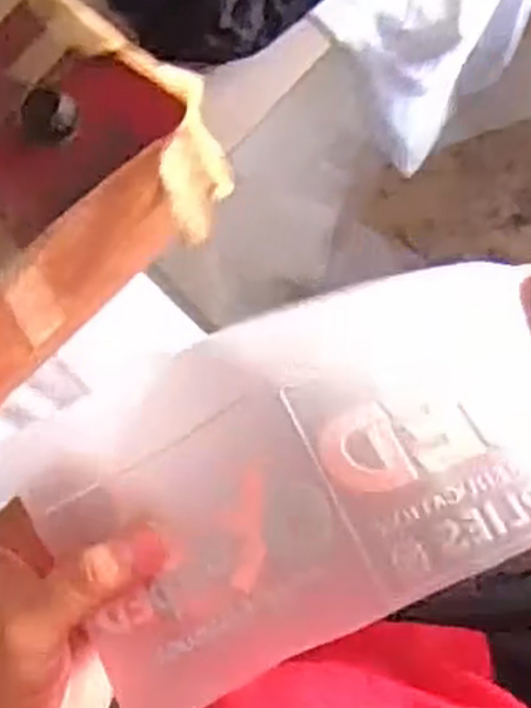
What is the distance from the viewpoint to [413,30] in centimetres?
71.7

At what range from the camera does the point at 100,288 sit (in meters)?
0.275

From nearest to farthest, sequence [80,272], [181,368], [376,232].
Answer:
1. [80,272]
2. [181,368]
3. [376,232]

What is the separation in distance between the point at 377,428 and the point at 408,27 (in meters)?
0.457

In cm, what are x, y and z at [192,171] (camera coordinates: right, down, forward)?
(-2.0, -4.7, 26.4)

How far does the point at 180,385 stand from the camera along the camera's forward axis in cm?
35.4

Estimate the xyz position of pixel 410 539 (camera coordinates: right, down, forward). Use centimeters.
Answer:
(4.5, 5.9, 31.0)

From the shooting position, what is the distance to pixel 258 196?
134.9 cm

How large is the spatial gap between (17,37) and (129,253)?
2.66 inches

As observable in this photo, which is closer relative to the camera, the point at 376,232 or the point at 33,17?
the point at 33,17

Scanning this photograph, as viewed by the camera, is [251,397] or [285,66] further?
[285,66]

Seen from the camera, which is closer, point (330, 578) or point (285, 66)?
point (330, 578)

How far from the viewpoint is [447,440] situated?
32.5cm

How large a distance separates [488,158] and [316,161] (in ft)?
0.824

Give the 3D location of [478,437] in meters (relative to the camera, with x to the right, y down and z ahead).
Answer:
(0.069, 0.028, 0.326)

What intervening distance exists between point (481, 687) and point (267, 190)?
1052mm

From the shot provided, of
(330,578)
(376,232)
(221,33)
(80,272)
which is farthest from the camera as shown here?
(376,232)

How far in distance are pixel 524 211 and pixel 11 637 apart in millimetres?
1247

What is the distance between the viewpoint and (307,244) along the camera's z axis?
143.2 cm

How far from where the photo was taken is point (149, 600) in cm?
33.5

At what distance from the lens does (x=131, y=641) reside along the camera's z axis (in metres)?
0.333

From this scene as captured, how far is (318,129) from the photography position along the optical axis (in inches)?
53.25

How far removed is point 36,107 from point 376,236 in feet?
3.960
